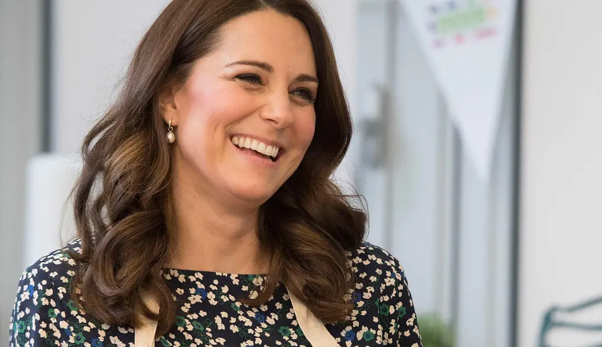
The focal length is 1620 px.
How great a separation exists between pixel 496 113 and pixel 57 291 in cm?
409

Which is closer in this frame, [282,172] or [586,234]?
[282,172]

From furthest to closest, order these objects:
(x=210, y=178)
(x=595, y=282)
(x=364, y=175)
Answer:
(x=364, y=175) → (x=595, y=282) → (x=210, y=178)

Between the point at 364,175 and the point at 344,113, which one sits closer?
the point at 344,113

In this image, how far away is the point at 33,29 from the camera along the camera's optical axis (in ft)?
23.5

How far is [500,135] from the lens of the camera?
6.89 m

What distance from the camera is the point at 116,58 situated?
23.5 feet

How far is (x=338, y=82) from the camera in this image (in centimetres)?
328

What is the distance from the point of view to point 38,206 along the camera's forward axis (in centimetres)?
404

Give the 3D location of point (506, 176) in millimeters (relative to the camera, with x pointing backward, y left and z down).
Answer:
(-6835, -865, 11)

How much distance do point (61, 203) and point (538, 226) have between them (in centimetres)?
313

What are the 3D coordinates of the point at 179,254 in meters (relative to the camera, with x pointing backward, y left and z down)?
(-3.13, 0.24, 0.16)

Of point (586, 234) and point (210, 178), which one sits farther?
point (586, 234)

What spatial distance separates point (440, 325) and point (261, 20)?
4.24m

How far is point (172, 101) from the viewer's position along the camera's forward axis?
310 centimetres

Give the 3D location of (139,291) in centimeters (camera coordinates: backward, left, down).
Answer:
(-294, 29, 22)

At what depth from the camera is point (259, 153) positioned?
293 centimetres

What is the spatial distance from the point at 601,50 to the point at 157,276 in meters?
3.69

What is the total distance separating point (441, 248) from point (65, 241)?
11.8 feet

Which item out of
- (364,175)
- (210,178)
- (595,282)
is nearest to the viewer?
(210,178)

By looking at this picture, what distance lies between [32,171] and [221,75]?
1381 millimetres

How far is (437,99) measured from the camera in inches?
285

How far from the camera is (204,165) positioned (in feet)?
9.57
